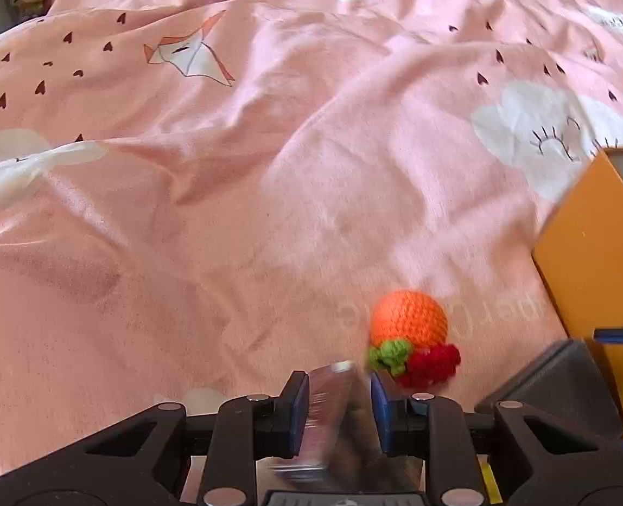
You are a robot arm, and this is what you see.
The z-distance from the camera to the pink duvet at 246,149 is 11.8 in.
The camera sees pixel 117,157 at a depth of 9.9 in.
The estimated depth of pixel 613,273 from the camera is 7.4 in.
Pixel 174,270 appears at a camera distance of 9.1 in.
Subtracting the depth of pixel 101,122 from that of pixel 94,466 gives -9.4 in.
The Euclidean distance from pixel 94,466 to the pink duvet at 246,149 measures 10.4 in.
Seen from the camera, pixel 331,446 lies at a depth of 4.9 in.
